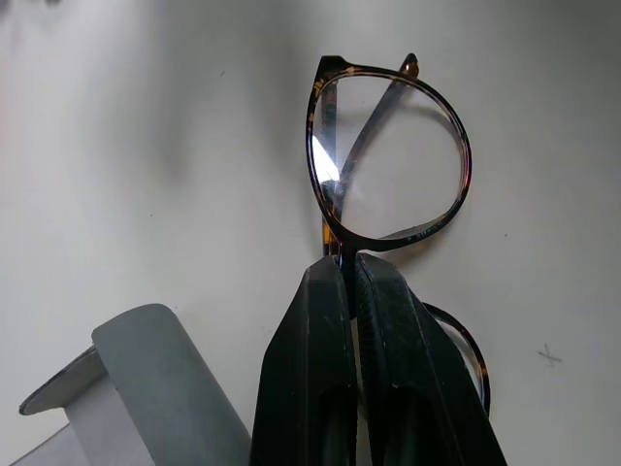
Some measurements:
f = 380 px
Prompt: I want the one farther from the camera, pixel (380, 155) or pixel (318, 318).
Response: pixel (380, 155)

Prompt: I want to know how far pixel (181, 61) is from pixel (202, 354). No need to be exact.
Response: approximately 118mm

Prompt: please estimate depth for pixel (423, 149)
No need to be exact.
Response: approximately 114mm

